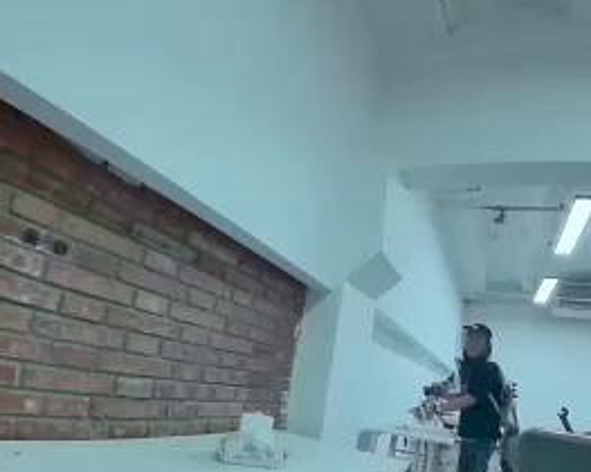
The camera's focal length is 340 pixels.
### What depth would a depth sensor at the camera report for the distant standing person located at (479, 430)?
161 cm

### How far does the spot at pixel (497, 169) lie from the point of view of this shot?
151 cm

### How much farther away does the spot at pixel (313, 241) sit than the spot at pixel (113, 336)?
58 cm

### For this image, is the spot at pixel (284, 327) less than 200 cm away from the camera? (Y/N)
Y

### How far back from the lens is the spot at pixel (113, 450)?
63 cm

